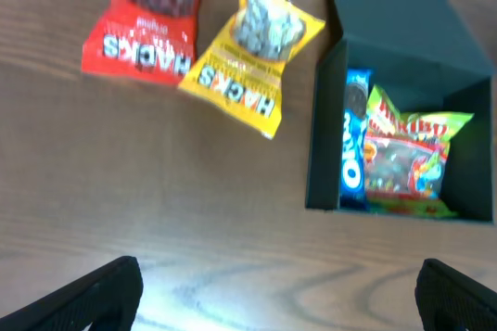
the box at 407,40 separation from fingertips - 34.1cm
